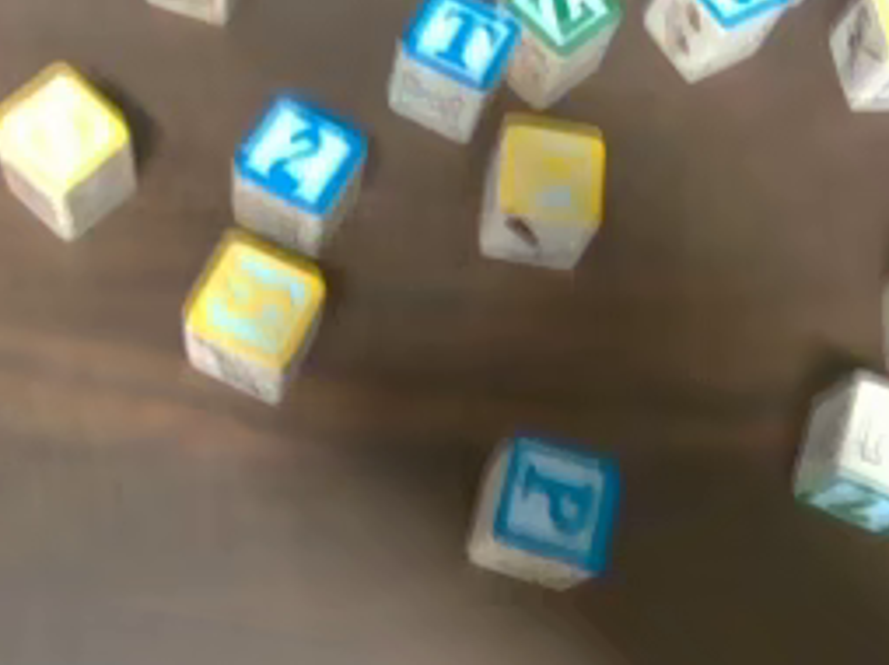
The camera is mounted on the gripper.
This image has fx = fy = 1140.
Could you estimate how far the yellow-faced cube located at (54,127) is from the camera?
32.7 centimetres
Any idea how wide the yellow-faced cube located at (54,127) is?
3.9 centimetres
